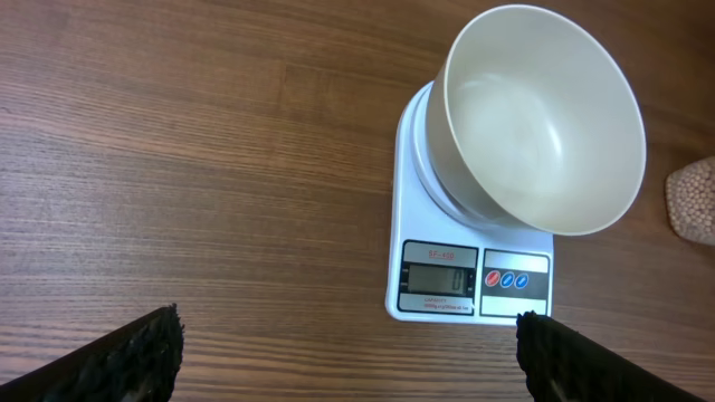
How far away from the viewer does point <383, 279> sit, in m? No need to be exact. 0.29 m
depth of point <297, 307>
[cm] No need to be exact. 27 cm
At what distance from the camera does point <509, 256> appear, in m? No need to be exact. 0.31 m
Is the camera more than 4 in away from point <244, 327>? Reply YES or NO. YES
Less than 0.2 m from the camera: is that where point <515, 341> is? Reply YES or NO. NO
